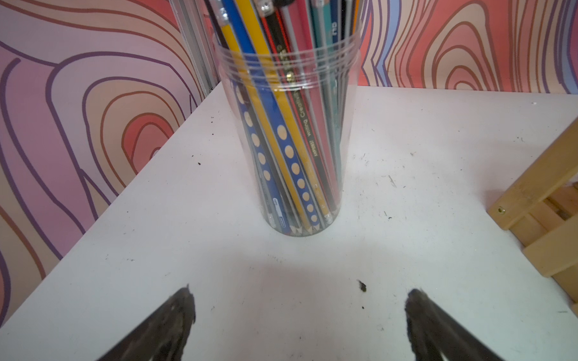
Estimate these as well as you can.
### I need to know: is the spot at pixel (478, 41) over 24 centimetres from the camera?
Yes.

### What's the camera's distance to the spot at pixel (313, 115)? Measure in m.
0.120 metres from the camera.

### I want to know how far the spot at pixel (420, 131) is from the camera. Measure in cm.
That's 28.4 centimetres.

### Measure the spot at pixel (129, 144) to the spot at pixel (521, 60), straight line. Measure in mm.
616 millimetres

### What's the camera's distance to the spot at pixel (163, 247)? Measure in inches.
I'd say 8.2 inches.

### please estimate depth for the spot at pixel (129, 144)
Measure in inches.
12.6 inches or so.

